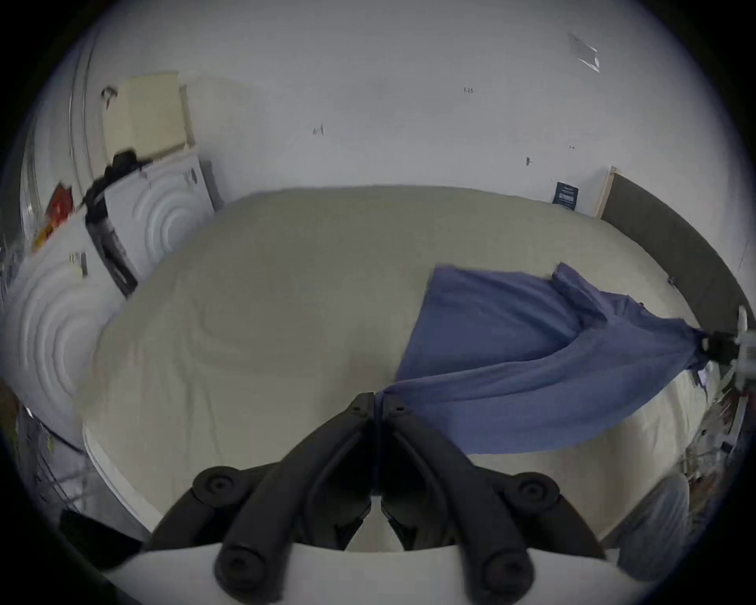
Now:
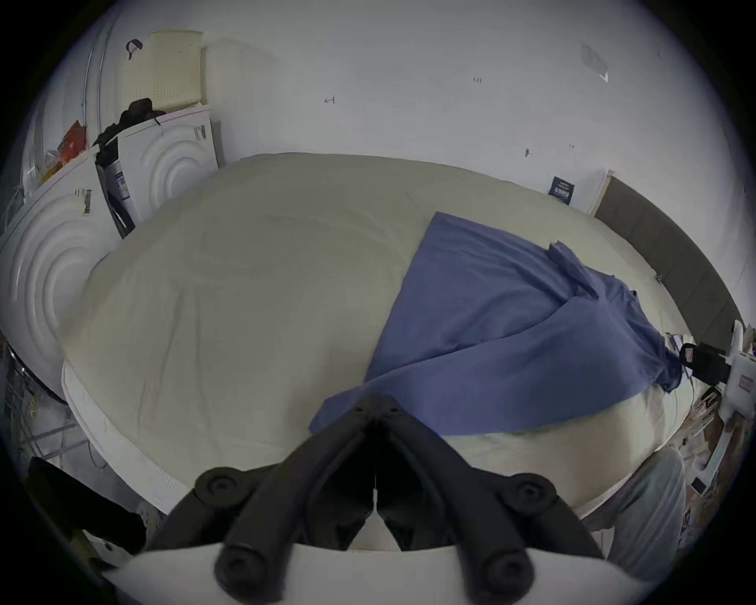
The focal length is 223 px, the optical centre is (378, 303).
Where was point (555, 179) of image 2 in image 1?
[559, 184]
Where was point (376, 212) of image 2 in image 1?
[375, 272]
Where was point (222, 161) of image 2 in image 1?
[218, 202]
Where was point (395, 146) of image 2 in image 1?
[390, 171]
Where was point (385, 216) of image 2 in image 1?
[384, 277]
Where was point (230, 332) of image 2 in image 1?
[243, 431]
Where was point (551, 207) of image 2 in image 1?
[556, 220]
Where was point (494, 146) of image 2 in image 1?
[492, 159]
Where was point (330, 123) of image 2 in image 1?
[322, 154]
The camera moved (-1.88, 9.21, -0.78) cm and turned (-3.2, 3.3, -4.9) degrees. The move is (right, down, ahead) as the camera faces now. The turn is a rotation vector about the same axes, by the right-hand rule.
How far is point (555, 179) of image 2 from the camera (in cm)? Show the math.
Match in image 1: (559, 184)
Lens distortion: too large to triangulate
Estimated depth ≈ 84.4 cm
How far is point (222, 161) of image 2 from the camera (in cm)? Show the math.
Match in image 1: (218, 202)
Lens distortion: too large to triangulate
Estimated depth ≈ 88.3 cm
